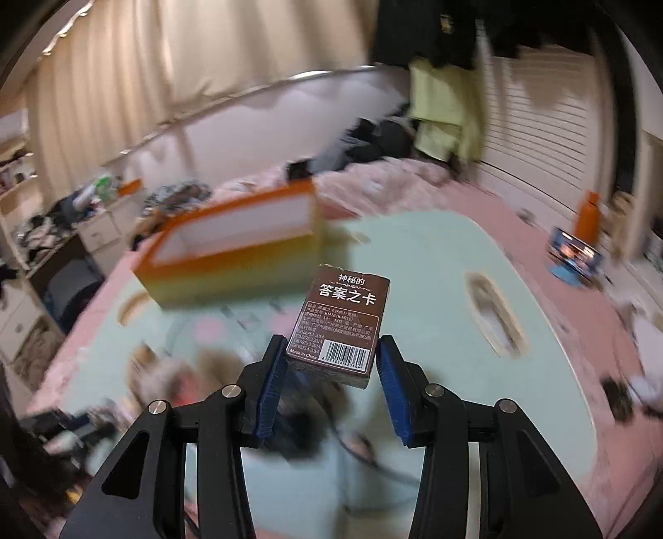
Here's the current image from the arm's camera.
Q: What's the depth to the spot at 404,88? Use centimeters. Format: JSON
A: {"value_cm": 117.6}
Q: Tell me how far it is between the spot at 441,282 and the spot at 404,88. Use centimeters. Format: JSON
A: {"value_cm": 151.1}
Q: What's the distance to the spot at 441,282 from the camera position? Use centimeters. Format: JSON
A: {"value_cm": 24.3}
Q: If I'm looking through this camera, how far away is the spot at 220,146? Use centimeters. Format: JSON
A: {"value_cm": 130.8}
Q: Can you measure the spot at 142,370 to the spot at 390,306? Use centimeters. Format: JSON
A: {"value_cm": 23.7}
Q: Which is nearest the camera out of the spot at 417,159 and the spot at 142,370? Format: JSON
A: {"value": "spot at 142,370"}
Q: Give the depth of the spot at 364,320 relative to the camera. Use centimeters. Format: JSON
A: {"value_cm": 10.8}
